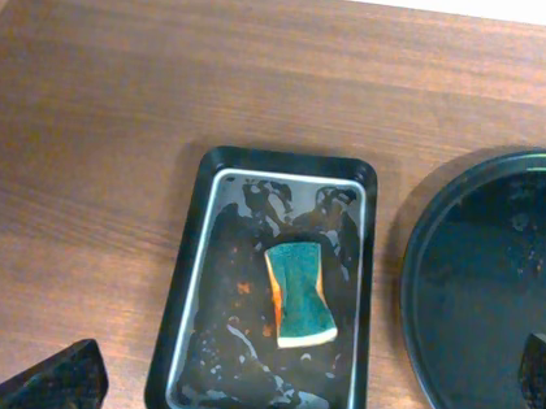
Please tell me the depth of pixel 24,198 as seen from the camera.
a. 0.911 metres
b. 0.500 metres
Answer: b
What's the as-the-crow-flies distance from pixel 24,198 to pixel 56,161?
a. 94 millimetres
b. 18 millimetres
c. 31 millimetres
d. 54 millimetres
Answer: d
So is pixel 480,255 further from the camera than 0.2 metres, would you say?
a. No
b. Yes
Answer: b
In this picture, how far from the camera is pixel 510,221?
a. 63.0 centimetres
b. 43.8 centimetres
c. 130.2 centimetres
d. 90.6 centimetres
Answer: b
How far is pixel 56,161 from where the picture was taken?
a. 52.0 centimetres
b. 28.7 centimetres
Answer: a
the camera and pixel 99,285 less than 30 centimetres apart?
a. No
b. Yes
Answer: a
